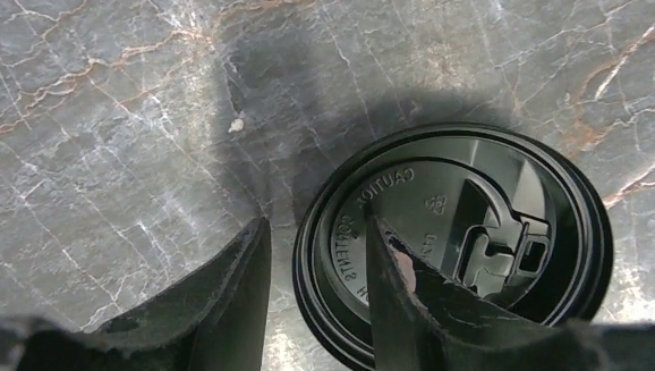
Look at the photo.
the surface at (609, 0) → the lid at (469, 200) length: 0.069 m.
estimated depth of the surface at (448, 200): 0.153 m.
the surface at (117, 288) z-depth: 0.162 m.
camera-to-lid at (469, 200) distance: 0.152 m.
